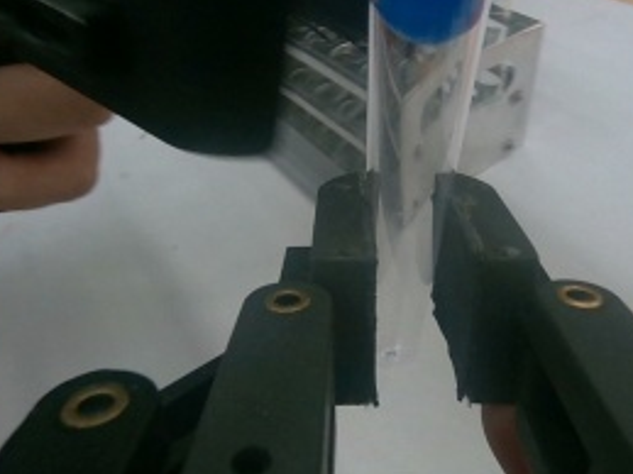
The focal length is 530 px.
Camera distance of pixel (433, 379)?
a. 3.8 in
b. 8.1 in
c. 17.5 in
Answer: b
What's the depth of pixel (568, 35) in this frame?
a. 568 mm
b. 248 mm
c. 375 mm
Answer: c
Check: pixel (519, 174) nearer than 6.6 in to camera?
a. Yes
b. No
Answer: b
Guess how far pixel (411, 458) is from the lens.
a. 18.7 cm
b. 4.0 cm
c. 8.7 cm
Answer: a
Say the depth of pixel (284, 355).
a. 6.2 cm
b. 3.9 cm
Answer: a
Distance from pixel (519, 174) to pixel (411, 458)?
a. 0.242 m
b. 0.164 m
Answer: b
